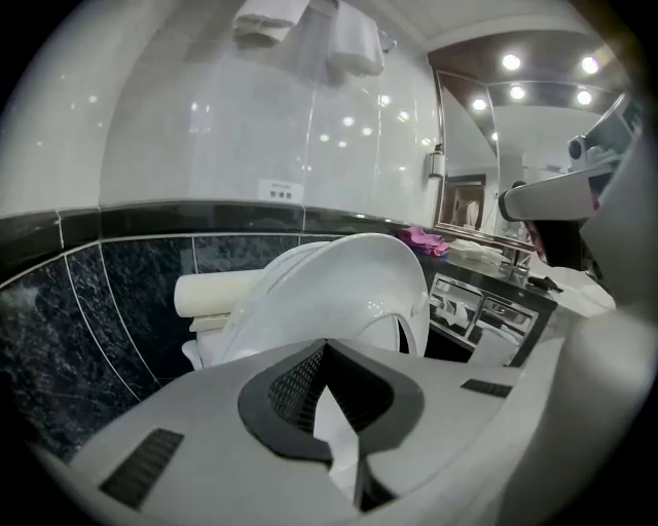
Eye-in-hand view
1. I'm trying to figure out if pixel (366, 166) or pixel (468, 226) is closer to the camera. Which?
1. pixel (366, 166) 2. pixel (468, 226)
1
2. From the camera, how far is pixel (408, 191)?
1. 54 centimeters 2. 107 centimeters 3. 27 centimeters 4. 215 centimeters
1
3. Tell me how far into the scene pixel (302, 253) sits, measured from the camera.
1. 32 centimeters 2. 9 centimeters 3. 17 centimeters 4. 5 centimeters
3
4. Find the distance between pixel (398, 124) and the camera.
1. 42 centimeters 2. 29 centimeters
1
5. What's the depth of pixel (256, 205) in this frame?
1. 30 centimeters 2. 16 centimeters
1
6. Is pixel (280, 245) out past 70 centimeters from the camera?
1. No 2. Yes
1
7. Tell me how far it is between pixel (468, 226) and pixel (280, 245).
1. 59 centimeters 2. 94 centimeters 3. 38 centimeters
2
